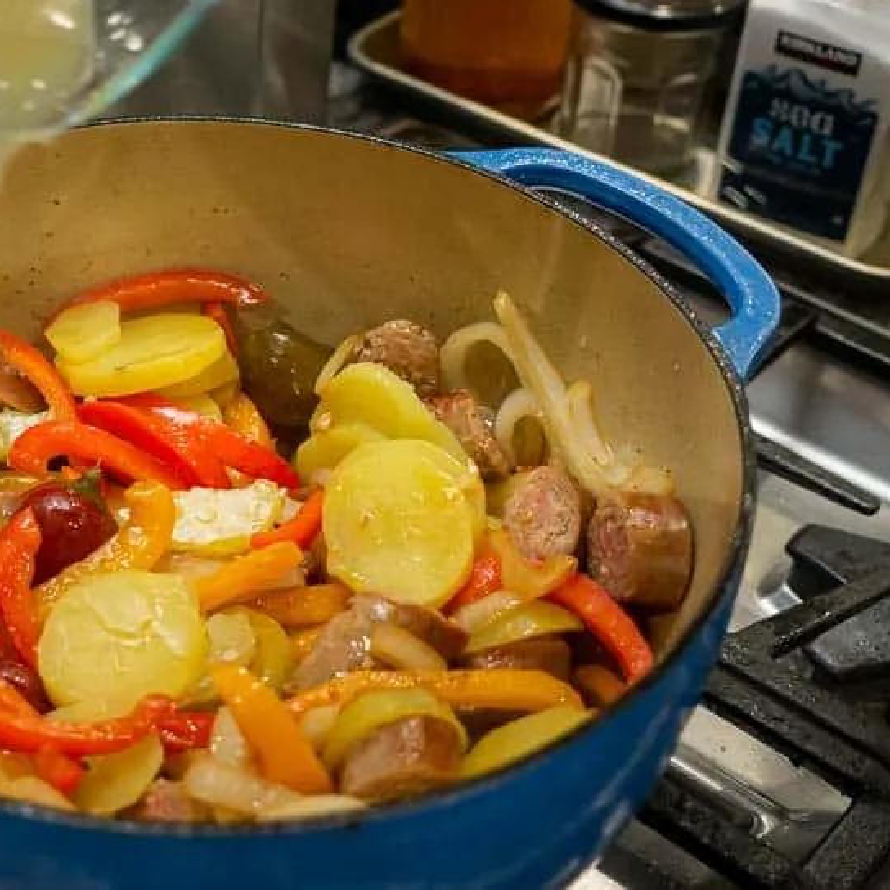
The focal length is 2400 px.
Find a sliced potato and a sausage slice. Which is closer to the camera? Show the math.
Sliced potato: pixel (148, 357), depth ≈ 69.6 cm
Sausage slice: pixel (642, 548), depth ≈ 60.5 cm
Compare the depths: 60.5 < 69.6
Closer to the camera: sausage slice
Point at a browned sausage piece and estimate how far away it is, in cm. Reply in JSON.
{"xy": [401, 759], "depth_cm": 54.2}
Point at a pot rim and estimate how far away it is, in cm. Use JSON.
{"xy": [272, 827], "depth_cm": 47.4}
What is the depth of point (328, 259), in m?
0.720
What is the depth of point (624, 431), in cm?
66.2
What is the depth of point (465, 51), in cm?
90.2
